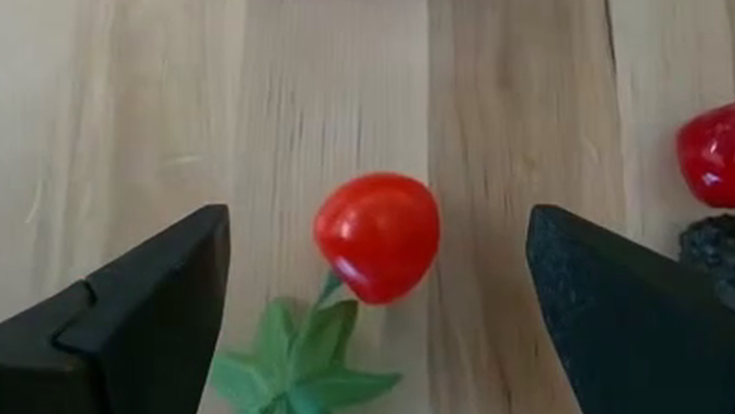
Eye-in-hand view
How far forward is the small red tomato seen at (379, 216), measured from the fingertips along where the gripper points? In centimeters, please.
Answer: 0.8 centimeters
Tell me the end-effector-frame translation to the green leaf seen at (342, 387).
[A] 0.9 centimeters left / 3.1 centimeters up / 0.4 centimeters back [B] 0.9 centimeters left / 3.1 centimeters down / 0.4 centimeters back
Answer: B
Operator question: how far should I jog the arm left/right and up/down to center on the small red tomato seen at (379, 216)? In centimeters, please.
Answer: 0.2 centimeters left / 0.0 centimeters up
